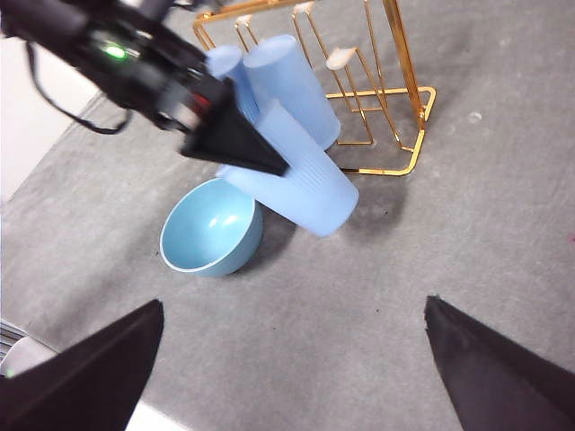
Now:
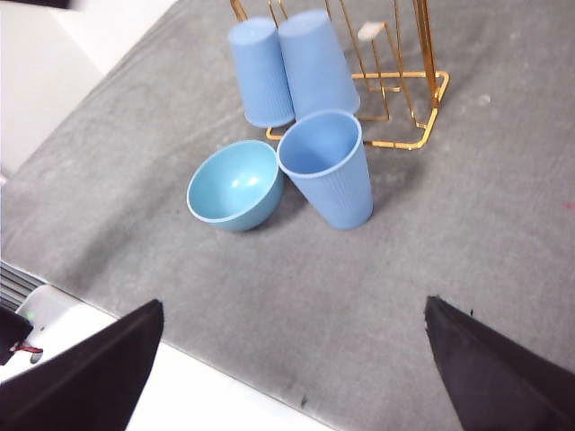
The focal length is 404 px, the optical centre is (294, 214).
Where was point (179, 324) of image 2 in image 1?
[158, 384]
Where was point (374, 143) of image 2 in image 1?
[359, 170]
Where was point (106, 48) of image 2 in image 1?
hidden
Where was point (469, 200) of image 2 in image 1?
[463, 235]
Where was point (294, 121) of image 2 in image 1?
hidden
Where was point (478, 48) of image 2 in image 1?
[465, 58]
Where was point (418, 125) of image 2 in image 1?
[404, 148]
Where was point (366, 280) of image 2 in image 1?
[354, 331]
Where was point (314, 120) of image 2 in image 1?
hidden
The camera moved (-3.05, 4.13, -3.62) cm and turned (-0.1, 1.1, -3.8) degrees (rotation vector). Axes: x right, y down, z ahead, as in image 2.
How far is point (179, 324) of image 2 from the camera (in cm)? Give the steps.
Match in image 1: (158, 384)
Lens distortion: small
With the camera's turn undone = (158, 384) rotated by (0.1, -1.1, 3.8) degrees = (138, 375)
Disparity in y = 375 - 324 = 51 px
Pixels from centre = 375 - 214 = 161 px
Depth = (focal length · move down - pixels from centre · move ahead) / disparity = (404 · 4.13 - 161 · (-3.62)) / 51 = (1668.52 - (-582.82)) / 51 = 2251.34 / 51 = 44.1 cm
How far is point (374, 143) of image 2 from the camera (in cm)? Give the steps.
Match in image 1: (359, 170)
Lens distortion: small
With the camera's turn undone = (359, 170) rotated by (0.1, -1.1, 3.8) degrees = (354, 174)
Disparity in y = 174 - 143 = 31 px
Pixels from centre = 174 - 214 = -40 px
Depth = (focal length · move down - pixels from centre · move ahead) / disparity = (404 · 4.13 - (-40) · (-3.62)) / 31 = (1668.52 - 144.8) / 31 = 1523.72 / 31 = 49.2 cm
